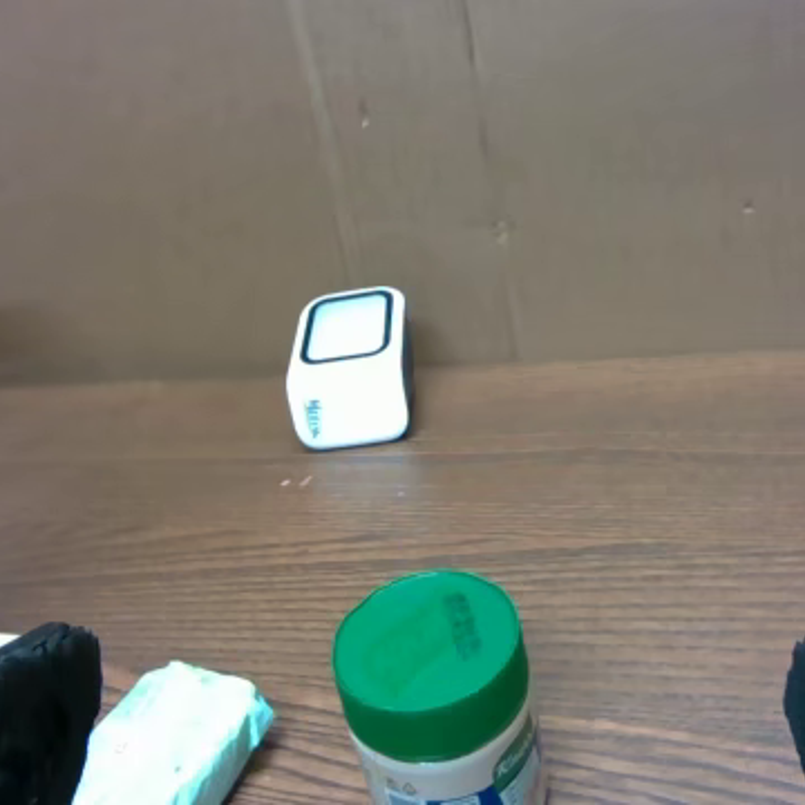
How far left or right should I steer the arm to line up with the green-lidded jar in inches?
=> Left 0.2 in
How far is the green-lidded jar from where the picture was taken in inches?
=> 9.5 in
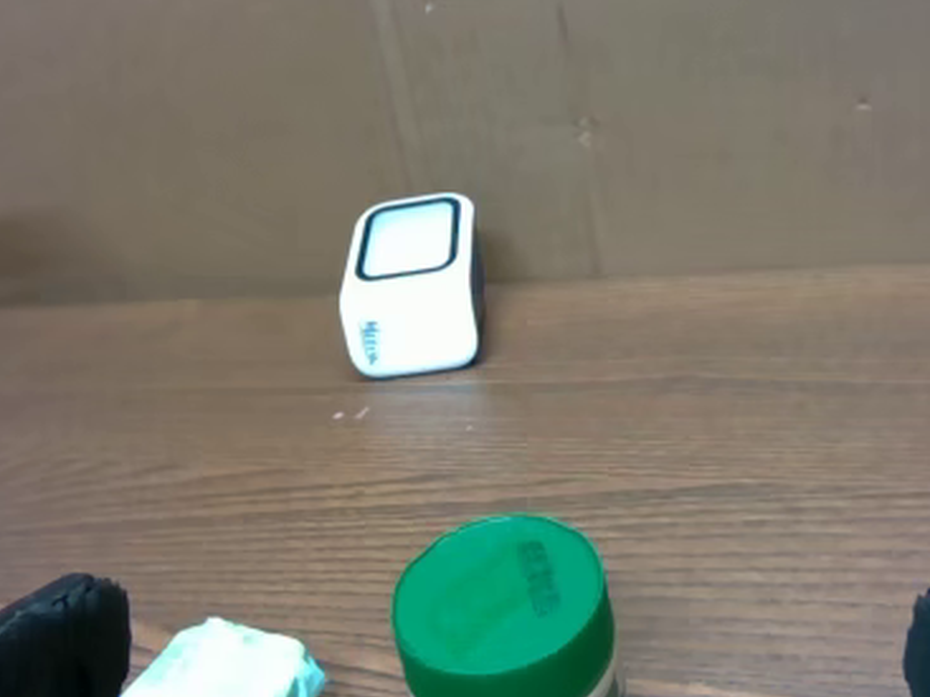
How far left or right should I steer the arm to line up with the green-lidded jar in inches?
=> Left 0.2 in
How far is the green-lidded jar from where the picture was taken in inches?
=> 9.5 in
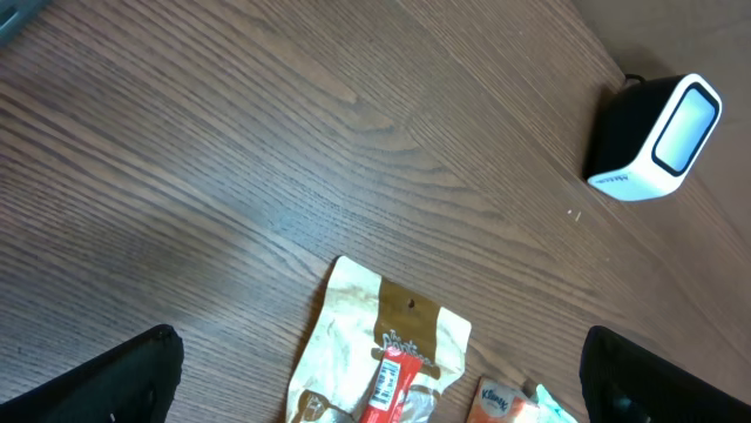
How far is the beige snack bag located at [377, 316] from where the picture was taken in inches?
=> 11.2 in
